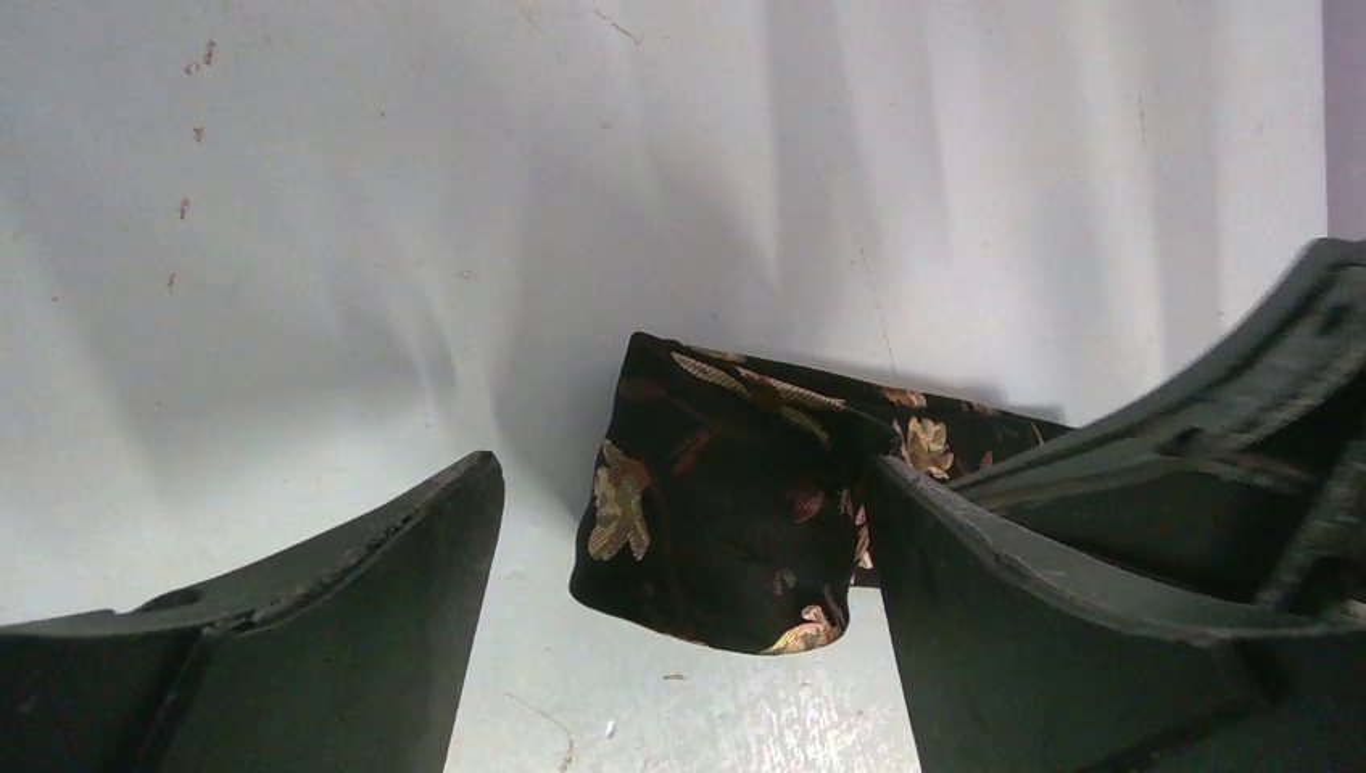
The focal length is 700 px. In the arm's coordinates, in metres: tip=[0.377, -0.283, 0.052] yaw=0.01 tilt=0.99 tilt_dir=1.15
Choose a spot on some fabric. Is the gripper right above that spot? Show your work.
Fabric: at (724, 556)
Going straight down, the gripper lands at: (676, 470)
Gap right in the picture ≈ 0.007 m
Gap up in the picture ≈ -0.018 m
Picture right, in the arm's axes = (cos(yaw), sin(yaw)) = (cos(0.01), sin(0.01)) = (1.000, 0.010)
Picture up, in the arm's axes = (-sin(yaw), cos(yaw)) = (-0.010, 1.000)
Move = gap right × picture right + gap up × picture up = 0.007 × (1.000, 0.010) + (-0.018) × (-0.010, 1.000) = (0.007, -0.018) m
Goal = tip + move = (0.377, -0.283) + (0.007, -0.018) = (0.384, -0.301) m
Distance to move = √(0.007² + (-0.018)²) = 0.019 m
Lined up (within 0.02 m)? 0.019 < 0.02, so yes
